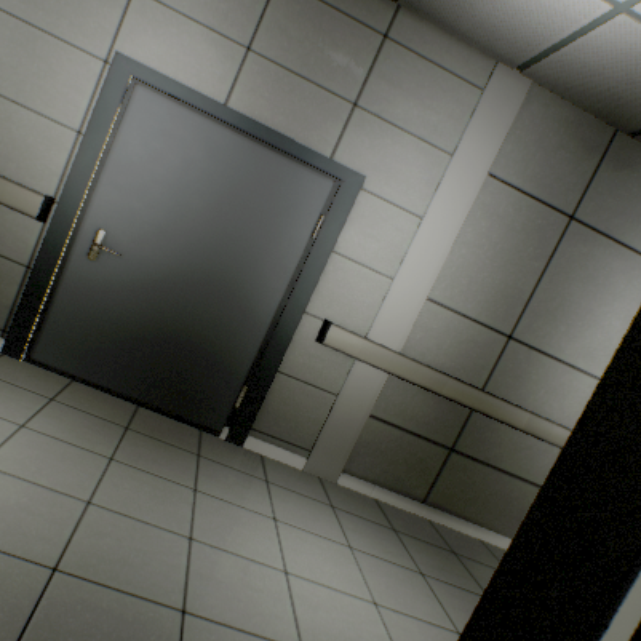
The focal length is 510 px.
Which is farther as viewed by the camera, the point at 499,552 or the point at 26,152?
the point at 499,552

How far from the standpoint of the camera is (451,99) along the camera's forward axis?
12.5 feet

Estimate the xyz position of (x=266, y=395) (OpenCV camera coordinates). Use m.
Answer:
(-0.43, 0.58, 3.84)

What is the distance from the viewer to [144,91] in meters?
3.38

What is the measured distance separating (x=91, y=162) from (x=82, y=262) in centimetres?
68

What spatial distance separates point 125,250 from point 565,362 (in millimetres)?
3499

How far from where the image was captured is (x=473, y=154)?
3.88 meters

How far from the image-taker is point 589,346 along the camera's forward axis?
4319 mm

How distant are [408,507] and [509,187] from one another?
260 cm

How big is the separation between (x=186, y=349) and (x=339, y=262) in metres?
1.29

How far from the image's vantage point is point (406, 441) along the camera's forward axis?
4.13 m

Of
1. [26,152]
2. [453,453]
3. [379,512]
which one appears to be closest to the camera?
[26,152]

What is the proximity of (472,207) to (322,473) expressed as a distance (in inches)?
91.4

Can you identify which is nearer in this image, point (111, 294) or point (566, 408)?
point (111, 294)

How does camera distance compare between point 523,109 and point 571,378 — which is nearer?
point 523,109

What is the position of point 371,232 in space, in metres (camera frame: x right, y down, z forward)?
(0.36, -0.64, 3.84)

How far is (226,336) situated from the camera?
3.70 m

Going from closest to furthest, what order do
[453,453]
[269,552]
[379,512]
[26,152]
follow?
[269,552], [26,152], [379,512], [453,453]

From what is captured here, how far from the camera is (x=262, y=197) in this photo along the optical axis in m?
3.63

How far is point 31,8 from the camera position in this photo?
3.20 metres

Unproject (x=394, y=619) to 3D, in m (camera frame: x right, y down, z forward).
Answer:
(0.35, 1.48, 2.51)

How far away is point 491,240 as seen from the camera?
403cm

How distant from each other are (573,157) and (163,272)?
3.13m
